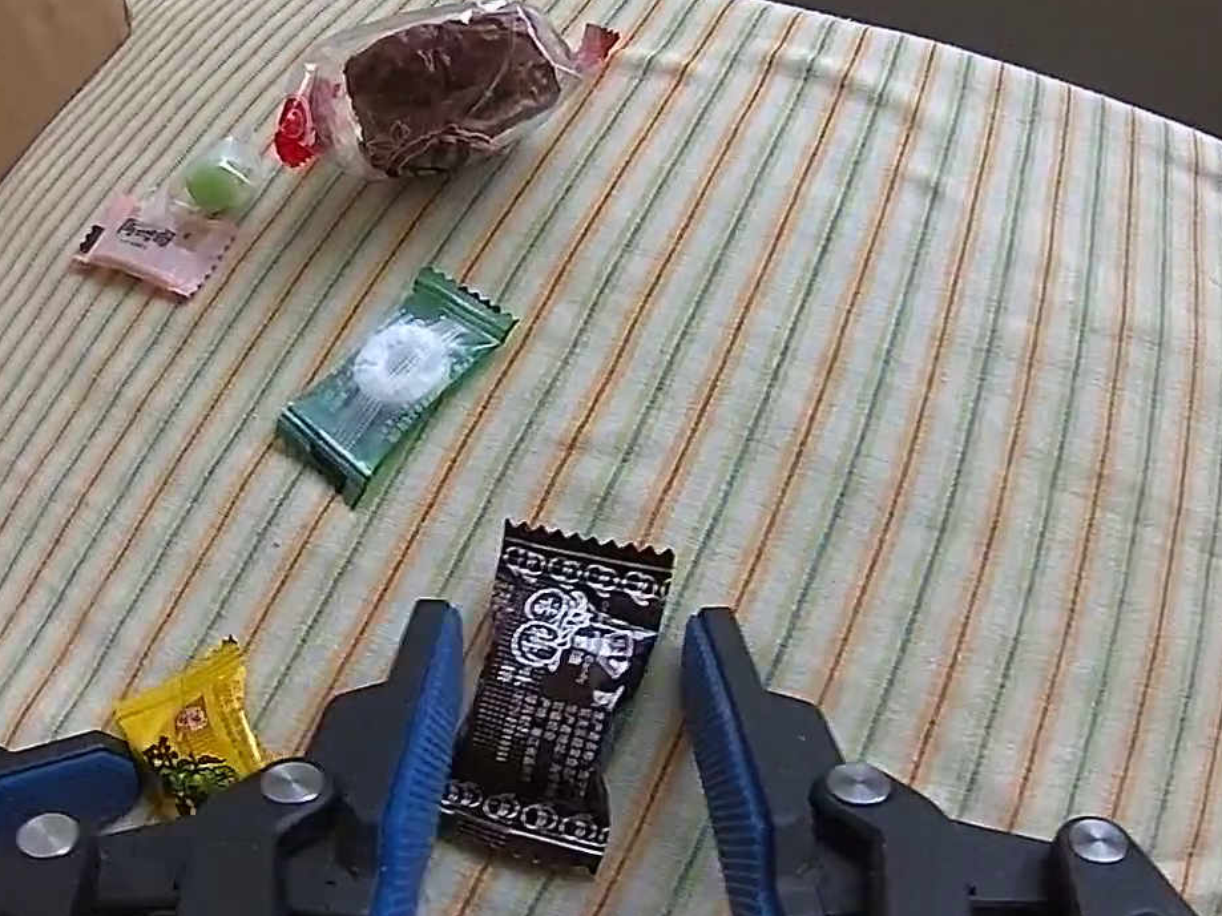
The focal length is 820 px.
Query: Looking at a transparency of this image from the side where it reads correctly, is the yellow candy seen at x=185, y=730 to the right or left?
Result: left
Query: Supposing the image were spun a quarter turn twice, would the black snack packet seen at x=576, y=604 lie to the right or left of the yellow candy seen at x=185, y=730?
Result: left
